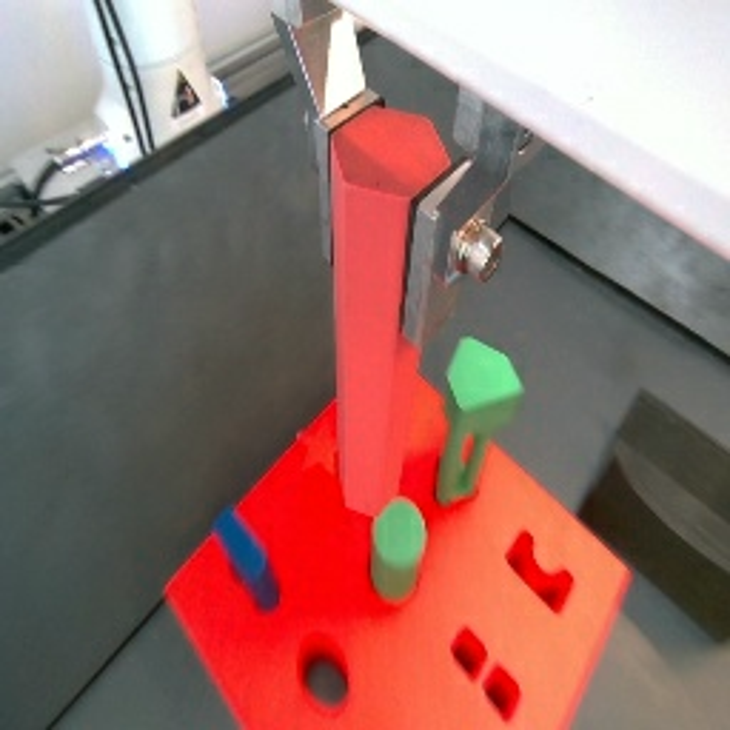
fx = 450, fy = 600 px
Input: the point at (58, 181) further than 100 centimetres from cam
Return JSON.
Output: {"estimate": false}
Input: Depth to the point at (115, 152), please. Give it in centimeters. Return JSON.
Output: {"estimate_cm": 51.3}
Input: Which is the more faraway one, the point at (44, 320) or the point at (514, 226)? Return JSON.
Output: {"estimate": "point at (514, 226)"}
